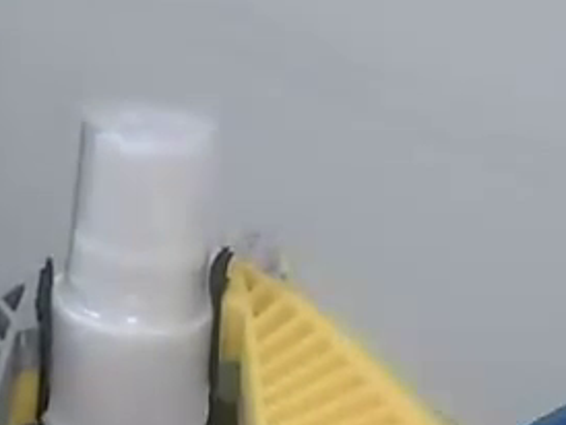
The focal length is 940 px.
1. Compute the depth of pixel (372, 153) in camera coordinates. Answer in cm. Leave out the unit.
76.2
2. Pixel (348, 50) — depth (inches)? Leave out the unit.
30.2
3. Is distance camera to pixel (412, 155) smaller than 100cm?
Yes
